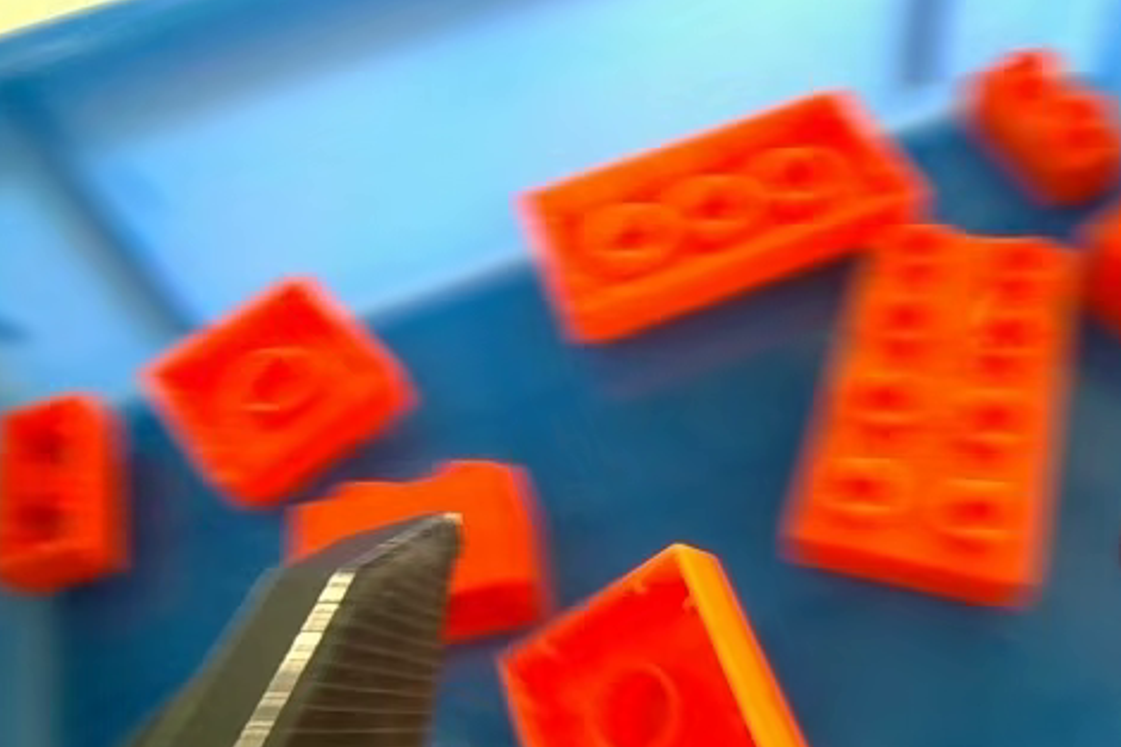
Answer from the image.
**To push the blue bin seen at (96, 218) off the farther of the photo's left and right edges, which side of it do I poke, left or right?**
left

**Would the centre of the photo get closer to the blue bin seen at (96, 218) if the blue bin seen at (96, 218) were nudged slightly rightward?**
yes

